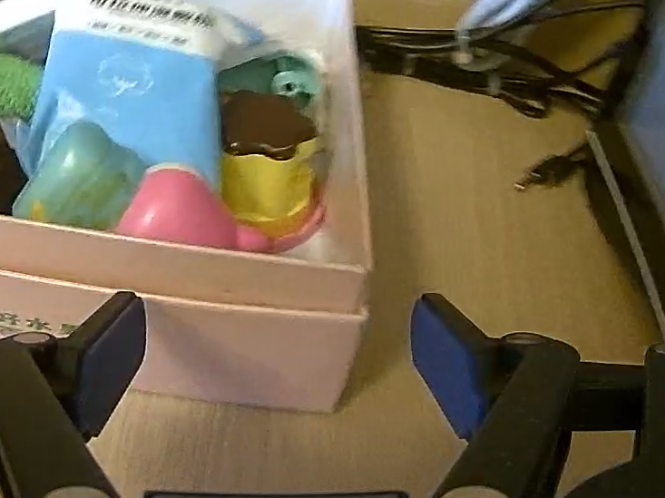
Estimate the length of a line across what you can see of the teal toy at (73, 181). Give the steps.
Actual size ≈ 2.9 cm
Endpoints: (40, 161), (123, 212)
Apparent size = √((123 − 40)² + (212 − 161)²) = 97 px
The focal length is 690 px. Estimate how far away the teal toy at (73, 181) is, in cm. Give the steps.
Depth = focal length × actual size / apparent size = 690 × 2.9 / 97 = 20.6 cm
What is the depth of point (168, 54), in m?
0.237
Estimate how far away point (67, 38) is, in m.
0.244
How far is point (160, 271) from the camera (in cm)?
17.2
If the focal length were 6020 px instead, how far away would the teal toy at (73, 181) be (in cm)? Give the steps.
Depth = focal length × actual size / apparent size = 6020 × 2.9 / 97 = 180.0 cm
